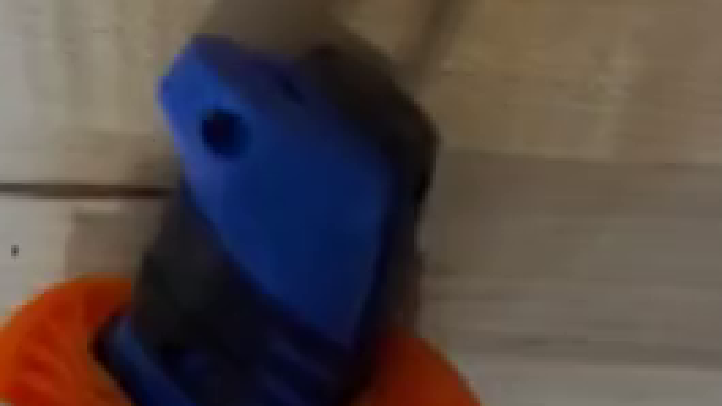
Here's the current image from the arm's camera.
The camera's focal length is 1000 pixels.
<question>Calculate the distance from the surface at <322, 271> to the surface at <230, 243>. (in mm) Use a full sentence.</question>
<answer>The real-world distance between the surface at <322, 271> and the surface at <230, 243> is approximately 16 mm.</answer>
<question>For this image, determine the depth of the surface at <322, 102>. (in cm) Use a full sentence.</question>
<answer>The distance from the camera to the surface at <322, 102> is 16.5 cm.</answer>
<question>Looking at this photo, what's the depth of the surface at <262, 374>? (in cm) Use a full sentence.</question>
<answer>From the lens, the surface at <262, 374> is about 16.4 cm away.</answer>
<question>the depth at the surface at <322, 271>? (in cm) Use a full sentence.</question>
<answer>In this image, the depth of the surface at <322, 271> is roughly 16.4 cm.</answer>
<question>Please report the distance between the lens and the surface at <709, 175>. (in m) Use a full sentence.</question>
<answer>The z-distance from the camera to the surface at <709, 175> is 0.190 m.</answer>
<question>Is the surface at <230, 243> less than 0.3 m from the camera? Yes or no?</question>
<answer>yes</answer>
